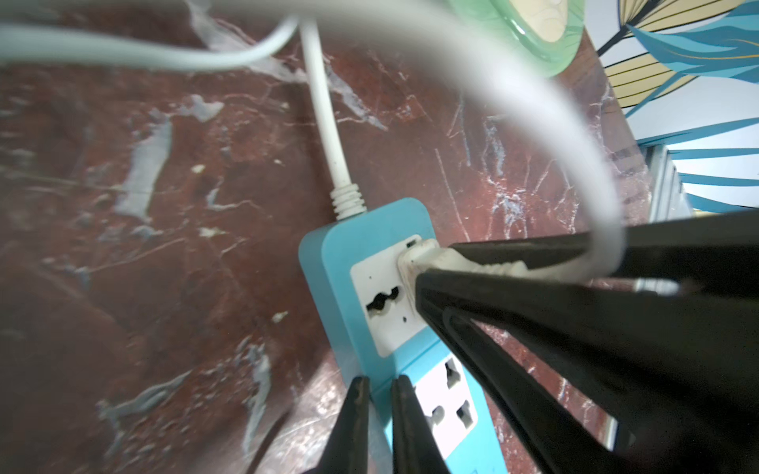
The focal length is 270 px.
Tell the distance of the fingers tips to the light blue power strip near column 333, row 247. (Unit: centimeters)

5.0

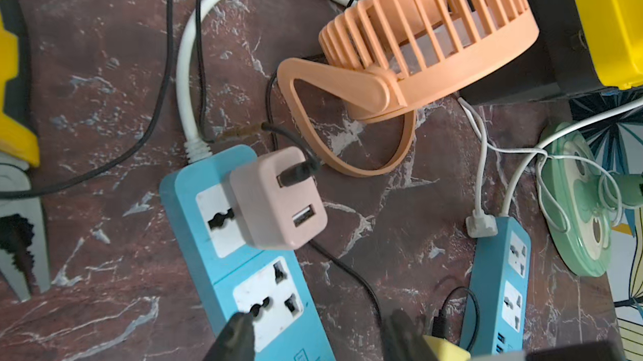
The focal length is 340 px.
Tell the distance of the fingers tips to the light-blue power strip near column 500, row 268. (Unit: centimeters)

30.7

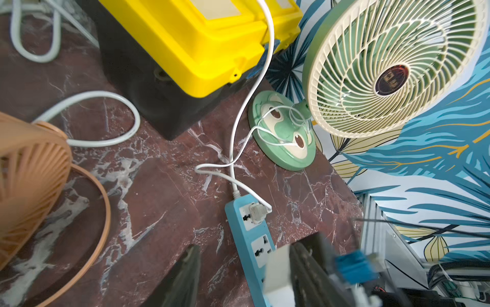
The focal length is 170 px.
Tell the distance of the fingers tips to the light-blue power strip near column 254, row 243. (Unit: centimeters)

17.9

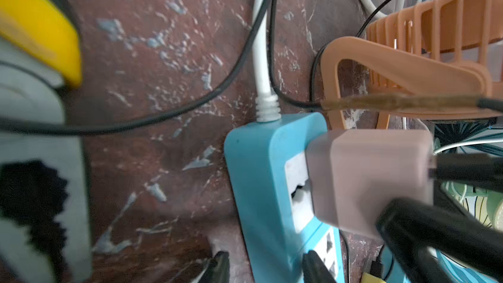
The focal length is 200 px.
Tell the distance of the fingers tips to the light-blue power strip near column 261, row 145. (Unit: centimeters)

5.2

